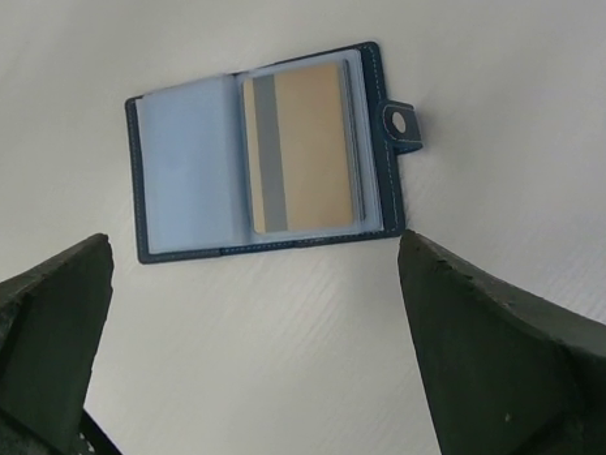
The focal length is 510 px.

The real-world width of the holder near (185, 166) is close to one hundred millimetres.
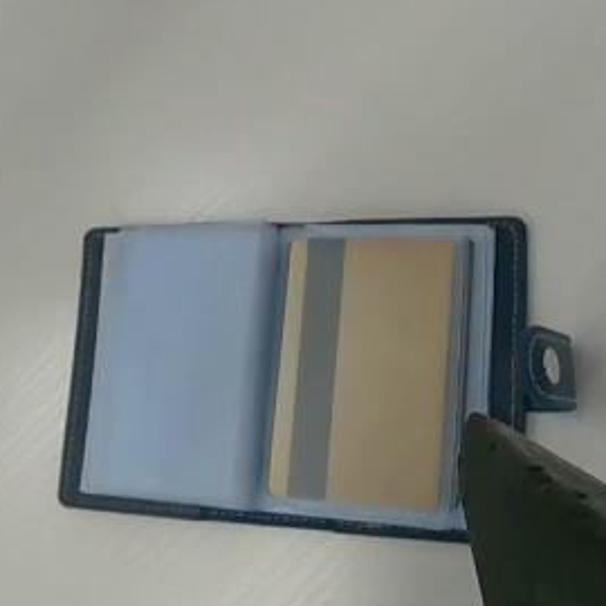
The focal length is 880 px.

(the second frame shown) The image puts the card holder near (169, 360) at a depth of three hundred seven millimetres.
